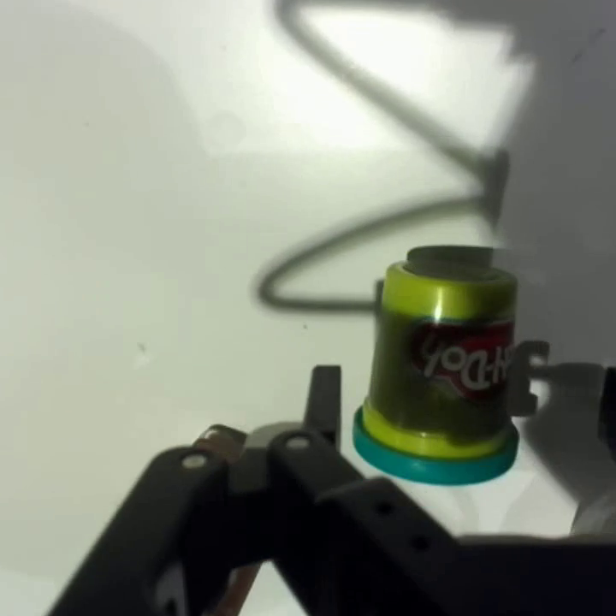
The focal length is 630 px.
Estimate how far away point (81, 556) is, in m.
0.293
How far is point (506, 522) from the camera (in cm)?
23.5
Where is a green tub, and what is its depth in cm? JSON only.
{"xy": [446, 369], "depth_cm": 16.7}
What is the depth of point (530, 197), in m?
0.188
